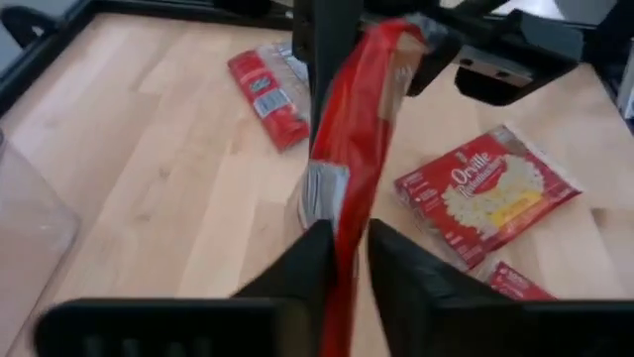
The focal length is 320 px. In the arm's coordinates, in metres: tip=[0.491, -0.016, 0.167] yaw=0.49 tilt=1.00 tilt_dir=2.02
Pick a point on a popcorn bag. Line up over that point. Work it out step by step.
Popcorn bag: at (335, 189)
Spot straight below the gripper: (349, 237)
Gap right in the picture ≈ -0.006 m
Gap up in the picture ≈ 0.006 m
Picture right, in the arm's axes = (cos(yaw), sin(yaw)) = (cos(0.49), sin(0.49)) = (0.882, 0.471)
Picture up, in the arm's axes = (-sin(yaw), cos(yaw)) = (-0.471, 0.882)
Move = gap right · picture right + gap up · picture up = -0.006 · (0.882, 0.471) + 0.006 · (-0.471, 0.882) = (-0.008, 0.002) m
Target = tip + move = (0.491, -0.016) + (-0.008, 0.002) = (0.483, -0.014) m
Distance to move = √((-0.008)² + 0.002²) = 0.008 m
Already lined up (within 0.02 m)? 0.008 < 0.02, so yes
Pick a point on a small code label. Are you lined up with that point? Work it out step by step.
Small code label: at (273, 99)
Spot straight below the gripper: (349, 237)
Gap right in the picture ≈ -0.055 m
Gap up in the picture ≈ 0.240 m
Picture right, in the arm's axes = (cos(yaw), sin(yaw)) = (cos(0.49), sin(0.49)) = (0.882, 0.471)
Picture up, in the arm's axes = (-sin(yaw), cos(yaw)) = (-0.471, 0.882)
Move = gap right · picture right + gap up · picture up = -0.055 · (0.882, 0.471) + 0.240 · (-0.471, 0.882) = (-0.162, 0.186) m
Target = tip + move = (0.491, -0.016) + (-0.162, 0.186) = (0.329, 0.170) m
Distance to move = √((-0.162)² + 0.186²) = 0.247 m
Lined up (within 0.02 m)? 0.247 ≥ 0.02, so no
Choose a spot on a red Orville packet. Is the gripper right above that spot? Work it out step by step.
Red Orville packet: at (491, 186)
Spot straight below the gripper: (349, 237)
Gap right in the picture ≈ 0.164 m
Gap up in the picture ≈ 0.131 m
Picture right, in the arm's axes = (cos(yaw), sin(yaw)) = (cos(0.49), sin(0.49)) = (0.882, 0.471)
Picture up, in the arm's axes = (-sin(yaw), cos(yaw)) = (-0.471, 0.882)
Move = gap right · picture right + gap up · picture up = 0.164 · (0.882, 0.471) + 0.131 · (-0.471, 0.882) = (0.083, 0.193) m
Target = tip + move = (0.491, -0.016) + (0.083, 0.193) = (0.574, 0.177) m
Distance to move = √(0.083² + 0.193²) = 0.210 m
Lined up (within 0.02 m)? 0.210 ≥ 0.02, so no
